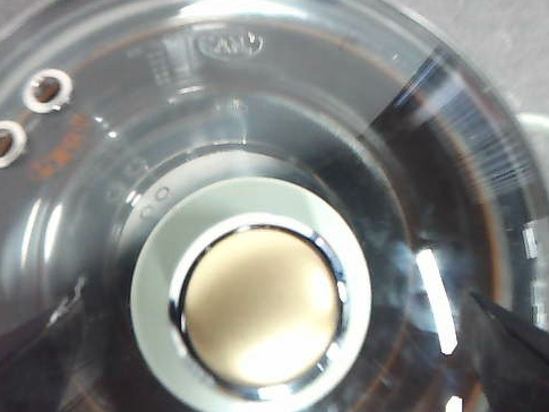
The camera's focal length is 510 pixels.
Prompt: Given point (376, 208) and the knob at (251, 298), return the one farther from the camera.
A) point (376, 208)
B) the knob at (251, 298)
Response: A)

